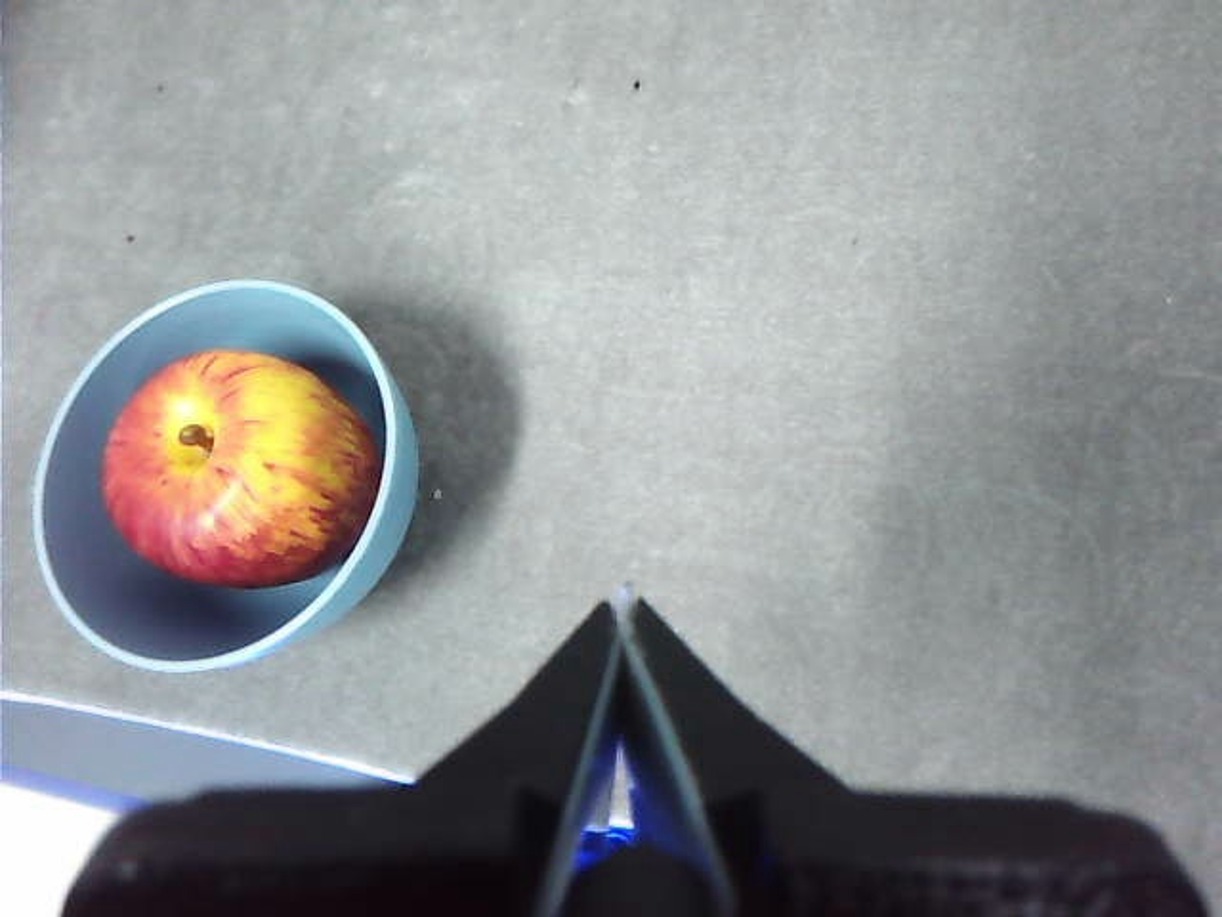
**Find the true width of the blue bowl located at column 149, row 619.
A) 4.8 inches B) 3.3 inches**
A) 4.8 inches

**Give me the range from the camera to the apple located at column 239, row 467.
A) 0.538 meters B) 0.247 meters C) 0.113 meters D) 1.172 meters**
B) 0.247 meters

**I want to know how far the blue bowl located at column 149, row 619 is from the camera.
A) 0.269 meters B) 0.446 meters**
A) 0.269 meters

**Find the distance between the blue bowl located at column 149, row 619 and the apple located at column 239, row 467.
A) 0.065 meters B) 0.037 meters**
A) 0.065 meters

